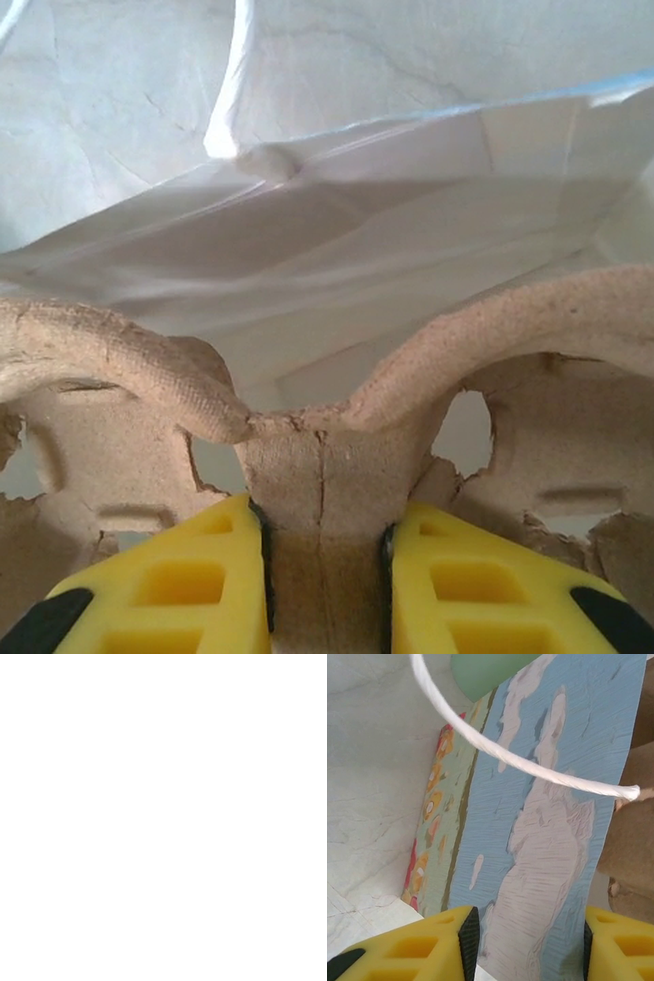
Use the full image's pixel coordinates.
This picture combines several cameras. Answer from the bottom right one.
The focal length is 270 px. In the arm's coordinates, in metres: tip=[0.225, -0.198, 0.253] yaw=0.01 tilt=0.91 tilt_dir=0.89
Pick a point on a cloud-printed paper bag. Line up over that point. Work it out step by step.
Cloud-printed paper bag: pixel (540, 830)
Going straight down, the gripper lands at: (375, 889)
Error right in the image ≈ 0.011 m
Error up in the image ≈ 0.033 m
Image right, in the arm's axes = (cos(yaw), sin(yaw)) = (cos(0.01), sin(0.01)) = (1.000, 0.010)
Image up, in the arm's axes = (-sin(yaw), cos(yaw)) = (-0.010, 1.000)
Move = error right × image right + error up × image up = 0.011 × (1.000, 0.010) + 0.033 × (-0.010, 1.000) = (0.011, 0.033) m
New position = tip + move = (0.225, -0.198) + (0.011, 0.033) = (0.236, -0.165) m
Distance to move = √(0.011² + 0.033²) = 0.035 m
Already lined up (within 0.02 m)? 0.035 ≥ 0.02, so no
